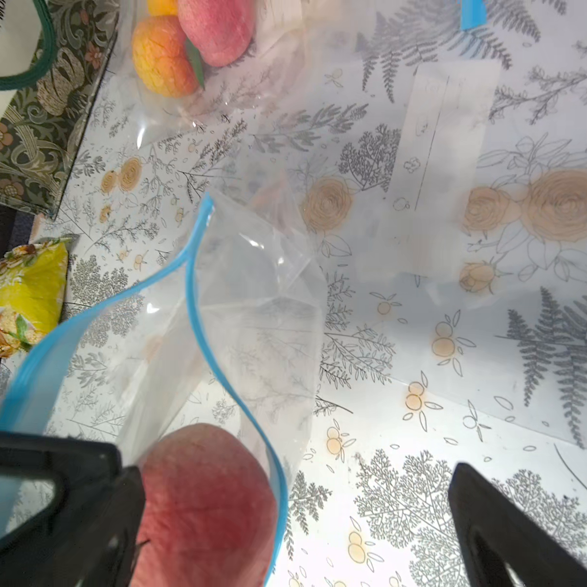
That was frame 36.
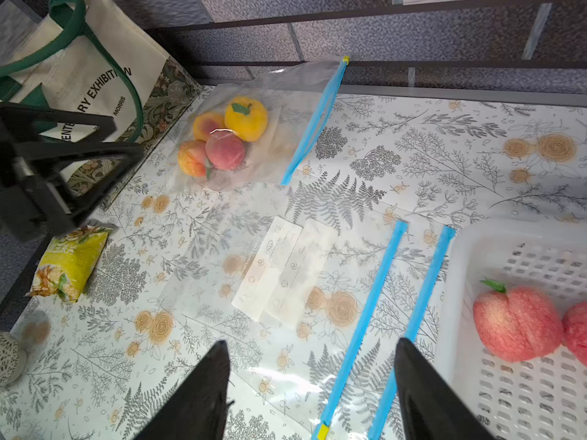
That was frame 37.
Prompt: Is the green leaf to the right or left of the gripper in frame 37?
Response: Right.

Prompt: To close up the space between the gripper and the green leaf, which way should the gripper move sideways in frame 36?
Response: Left.

